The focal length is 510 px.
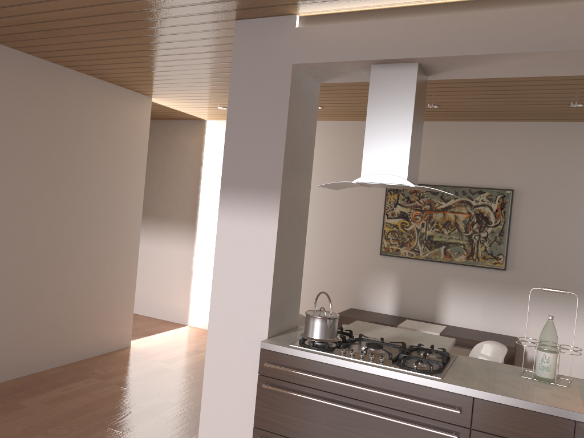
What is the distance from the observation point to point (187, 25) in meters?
3.10

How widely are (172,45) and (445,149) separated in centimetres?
303

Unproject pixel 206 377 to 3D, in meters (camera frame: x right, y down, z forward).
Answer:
(-0.50, 0.93, 2.98)

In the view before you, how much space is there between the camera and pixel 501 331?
500 centimetres

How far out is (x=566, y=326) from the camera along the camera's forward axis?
4753 mm

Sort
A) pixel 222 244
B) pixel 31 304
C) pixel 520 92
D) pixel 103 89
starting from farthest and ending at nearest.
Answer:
pixel 103 89, pixel 31 304, pixel 520 92, pixel 222 244

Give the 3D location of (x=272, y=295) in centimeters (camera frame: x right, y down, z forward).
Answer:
(-11, 43, 282)

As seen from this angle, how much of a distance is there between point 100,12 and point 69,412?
9.14ft

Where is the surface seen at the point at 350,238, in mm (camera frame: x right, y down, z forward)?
(659, 222, 5700)

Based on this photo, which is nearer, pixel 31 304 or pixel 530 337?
pixel 31 304

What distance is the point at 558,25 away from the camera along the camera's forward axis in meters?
2.22

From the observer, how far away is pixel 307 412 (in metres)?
2.61

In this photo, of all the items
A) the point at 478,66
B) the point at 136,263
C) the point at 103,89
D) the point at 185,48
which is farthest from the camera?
the point at 136,263

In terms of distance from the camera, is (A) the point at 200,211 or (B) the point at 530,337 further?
(A) the point at 200,211

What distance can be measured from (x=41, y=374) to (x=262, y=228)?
9.47 ft

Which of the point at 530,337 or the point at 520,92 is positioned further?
the point at 530,337

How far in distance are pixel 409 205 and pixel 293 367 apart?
3164mm

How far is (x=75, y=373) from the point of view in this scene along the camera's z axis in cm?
452

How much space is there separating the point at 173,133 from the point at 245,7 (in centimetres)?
431

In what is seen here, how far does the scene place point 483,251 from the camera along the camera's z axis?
16.6 feet

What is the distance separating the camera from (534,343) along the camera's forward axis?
2567 mm

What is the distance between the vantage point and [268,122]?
284 cm

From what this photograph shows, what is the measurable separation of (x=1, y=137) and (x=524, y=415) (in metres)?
4.03
